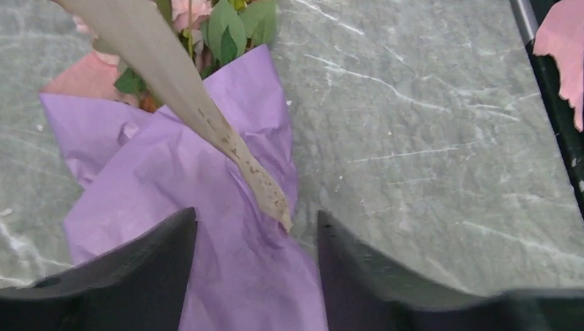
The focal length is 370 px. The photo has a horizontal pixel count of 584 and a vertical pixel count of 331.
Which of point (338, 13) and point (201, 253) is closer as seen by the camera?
point (201, 253)

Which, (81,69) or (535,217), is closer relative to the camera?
(535,217)

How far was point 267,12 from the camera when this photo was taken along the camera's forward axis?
0.321m

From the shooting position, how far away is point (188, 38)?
0.927 ft

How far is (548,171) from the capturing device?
11.59 inches

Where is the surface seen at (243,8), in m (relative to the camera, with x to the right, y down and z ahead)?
(-0.043, -0.138, 0.320)

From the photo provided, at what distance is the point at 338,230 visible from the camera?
0.386 feet

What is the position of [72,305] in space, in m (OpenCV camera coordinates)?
(-0.035, 0.022, 0.055)

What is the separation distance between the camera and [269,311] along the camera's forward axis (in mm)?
188

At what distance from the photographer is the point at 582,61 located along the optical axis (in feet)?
0.973

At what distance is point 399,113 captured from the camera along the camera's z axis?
31.3cm

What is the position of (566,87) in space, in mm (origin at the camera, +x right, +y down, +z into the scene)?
(218, -62, 303)

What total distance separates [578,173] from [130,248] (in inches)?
12.98

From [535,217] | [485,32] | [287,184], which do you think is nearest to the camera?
[287,184]

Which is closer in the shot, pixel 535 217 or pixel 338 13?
pixel 535 217

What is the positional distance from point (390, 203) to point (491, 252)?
0.079m

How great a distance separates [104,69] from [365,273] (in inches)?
12.27

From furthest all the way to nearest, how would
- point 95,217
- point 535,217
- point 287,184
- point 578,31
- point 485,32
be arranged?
point 485,32, point 578,31, point 535,217, point 287,184, point 95,217

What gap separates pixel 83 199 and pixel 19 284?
0.474 feet

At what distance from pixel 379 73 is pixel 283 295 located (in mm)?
218

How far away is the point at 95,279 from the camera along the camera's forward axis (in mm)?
73

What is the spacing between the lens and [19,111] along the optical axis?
317 millimetres

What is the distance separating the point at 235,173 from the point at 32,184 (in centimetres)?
19.6
